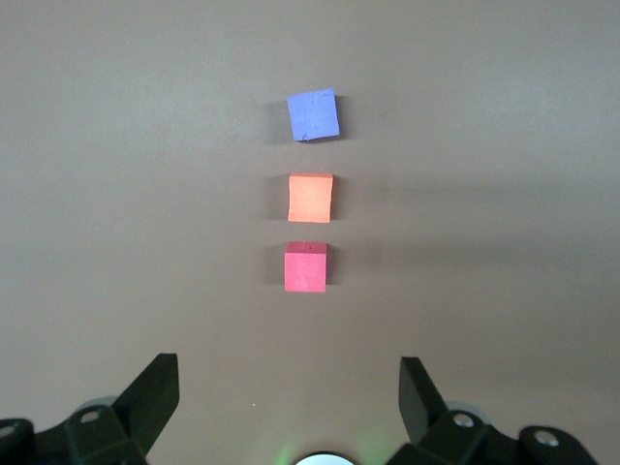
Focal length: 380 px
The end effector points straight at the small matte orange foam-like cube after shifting 0.2 inches right and 3.3 inches up.
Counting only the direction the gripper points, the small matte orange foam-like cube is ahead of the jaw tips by 14.3 inches.
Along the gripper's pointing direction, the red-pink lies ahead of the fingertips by 15.0 inches.
